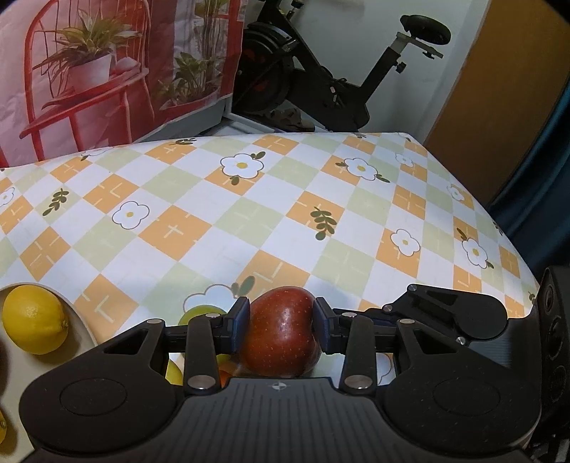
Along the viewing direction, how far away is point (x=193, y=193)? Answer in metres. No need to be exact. It's 0.26 meters away.
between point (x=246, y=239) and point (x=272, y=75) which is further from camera The farther one is point (x=272, y=75).
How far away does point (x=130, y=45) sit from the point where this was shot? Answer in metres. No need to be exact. It's 0.48 meters away.
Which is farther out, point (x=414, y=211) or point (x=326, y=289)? Point (x=414, y=211) is farther.
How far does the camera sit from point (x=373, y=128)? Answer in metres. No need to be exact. 1.22 meters.
